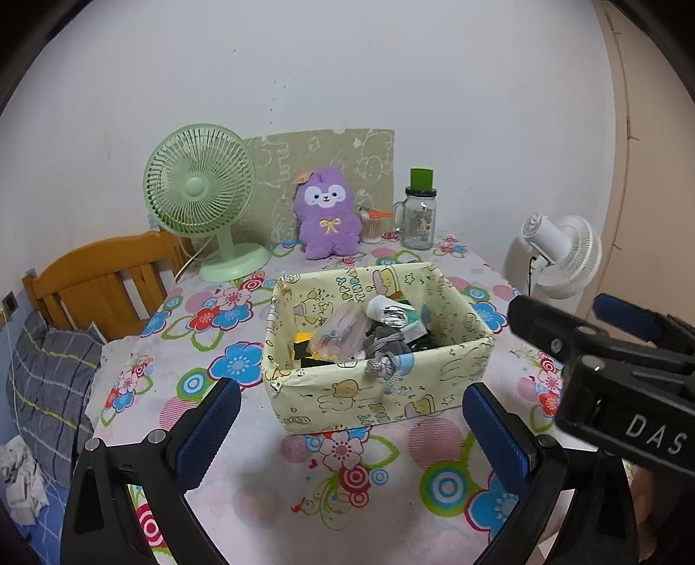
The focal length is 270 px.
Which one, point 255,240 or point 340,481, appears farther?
point 255,240

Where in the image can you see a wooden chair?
(104,278)

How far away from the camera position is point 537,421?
223mm

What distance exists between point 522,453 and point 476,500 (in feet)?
0.585

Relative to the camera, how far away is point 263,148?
0.542 meters

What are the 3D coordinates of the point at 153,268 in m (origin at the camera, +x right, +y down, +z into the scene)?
(-0.567, -0.102, 0.616)

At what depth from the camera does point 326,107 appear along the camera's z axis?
51.2 cm

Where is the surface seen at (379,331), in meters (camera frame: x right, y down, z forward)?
(0.027, 0.025, 0.241)

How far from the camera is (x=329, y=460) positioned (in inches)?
8.55

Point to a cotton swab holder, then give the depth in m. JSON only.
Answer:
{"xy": [374, 226], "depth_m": 0.616}

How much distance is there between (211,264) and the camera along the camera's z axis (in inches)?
21.17

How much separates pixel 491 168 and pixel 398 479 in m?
0.809

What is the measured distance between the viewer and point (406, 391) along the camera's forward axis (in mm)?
215

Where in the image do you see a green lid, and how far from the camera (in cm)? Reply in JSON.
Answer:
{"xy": [422, 180], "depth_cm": 51.9}

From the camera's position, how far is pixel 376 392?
0.205 metres

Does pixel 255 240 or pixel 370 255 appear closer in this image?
pixel 370 255

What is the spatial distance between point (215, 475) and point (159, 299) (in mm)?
671

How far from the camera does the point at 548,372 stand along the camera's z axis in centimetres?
27.7

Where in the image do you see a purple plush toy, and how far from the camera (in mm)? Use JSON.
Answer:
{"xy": [327, 215], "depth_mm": 546}

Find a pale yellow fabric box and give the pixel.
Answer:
(374, 348)

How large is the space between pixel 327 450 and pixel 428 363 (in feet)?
0.419

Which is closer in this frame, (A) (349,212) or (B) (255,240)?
(A) (349,212)

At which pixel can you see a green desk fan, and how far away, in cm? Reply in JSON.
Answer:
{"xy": [204, 196], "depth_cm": 37.9}
